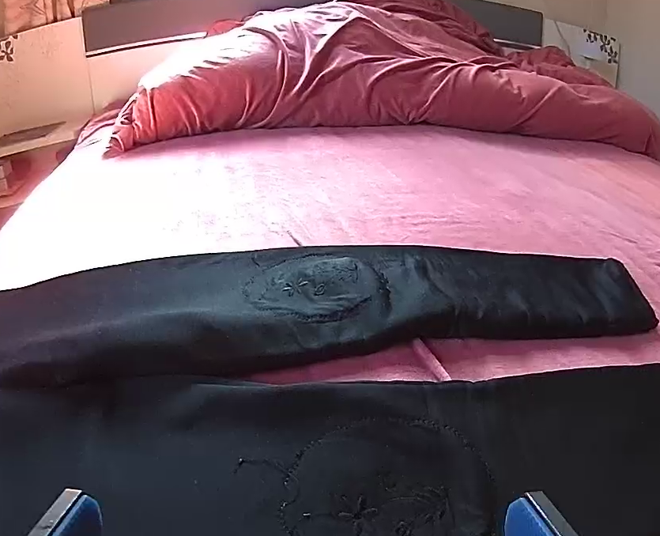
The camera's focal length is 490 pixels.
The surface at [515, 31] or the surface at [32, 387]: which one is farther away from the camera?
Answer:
surface at [515, 31]
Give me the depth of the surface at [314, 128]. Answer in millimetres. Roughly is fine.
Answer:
1114
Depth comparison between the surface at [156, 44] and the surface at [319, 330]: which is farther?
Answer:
surface at [156, 44]
